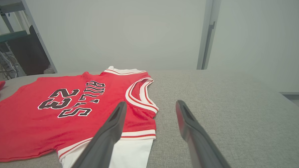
distance from camera to pixel (20, 46) - 119.2 cm
the collar located at (139, 93) range from camera - 30.9 cm
pixel (146, 159) observed depth - 17.3 cm
closer to camera (pixel (31, 90) vs pixel (207, 10)) - Pixel (31, 90)
